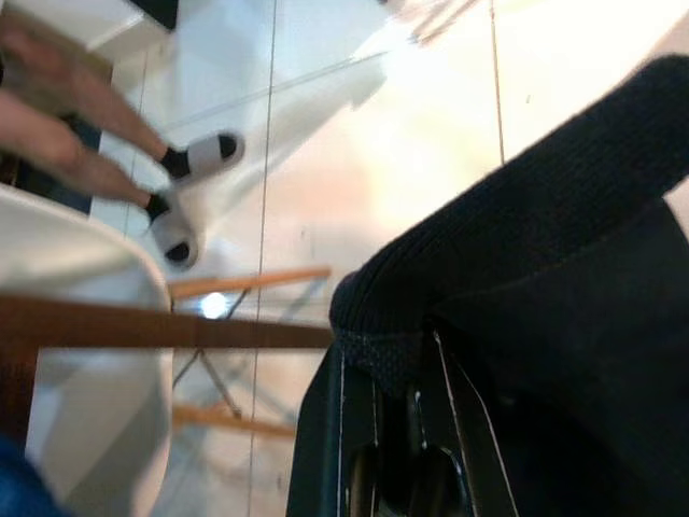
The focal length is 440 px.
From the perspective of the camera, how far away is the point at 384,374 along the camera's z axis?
0.233 feet

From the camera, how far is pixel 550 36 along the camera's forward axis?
2.612 ft

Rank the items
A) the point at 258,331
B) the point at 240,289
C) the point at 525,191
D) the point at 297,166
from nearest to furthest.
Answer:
the point at 525,191, the point at 258,331, the point at 240,289, the point at 297,166

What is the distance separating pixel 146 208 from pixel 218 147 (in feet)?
0.781

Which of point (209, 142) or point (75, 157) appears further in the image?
point (209, 142)

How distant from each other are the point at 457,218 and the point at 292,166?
0.960 metres

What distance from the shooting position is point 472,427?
2.61 inches

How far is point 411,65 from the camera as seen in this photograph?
2.988 feet

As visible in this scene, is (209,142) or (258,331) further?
(209,142)

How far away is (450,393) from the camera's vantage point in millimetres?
69

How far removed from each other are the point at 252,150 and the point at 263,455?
0.691 m

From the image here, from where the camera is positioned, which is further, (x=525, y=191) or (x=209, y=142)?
(x=209, y=142)

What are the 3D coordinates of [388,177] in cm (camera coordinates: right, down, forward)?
(7.9, -16.1, 87.6)

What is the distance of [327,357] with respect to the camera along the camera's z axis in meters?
0.075

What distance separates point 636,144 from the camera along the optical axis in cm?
6.4

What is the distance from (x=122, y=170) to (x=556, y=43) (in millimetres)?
916

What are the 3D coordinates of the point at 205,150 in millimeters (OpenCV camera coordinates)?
(-358, -268, 1092)

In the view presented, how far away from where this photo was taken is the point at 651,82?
0.211 feet

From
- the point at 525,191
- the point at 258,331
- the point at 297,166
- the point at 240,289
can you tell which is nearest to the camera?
the point at 525,191

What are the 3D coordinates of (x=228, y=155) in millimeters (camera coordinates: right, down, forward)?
(-296, -252, 1082)

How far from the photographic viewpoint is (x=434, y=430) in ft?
0.211

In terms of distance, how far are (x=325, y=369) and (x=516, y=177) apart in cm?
4.4

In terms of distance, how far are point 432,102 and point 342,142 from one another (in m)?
0.203
